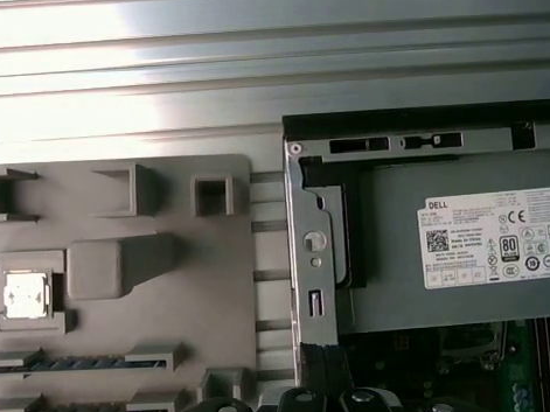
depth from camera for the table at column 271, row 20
38.0 cm

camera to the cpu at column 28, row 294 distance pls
36.1 cm

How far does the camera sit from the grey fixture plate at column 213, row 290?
37.1 cm

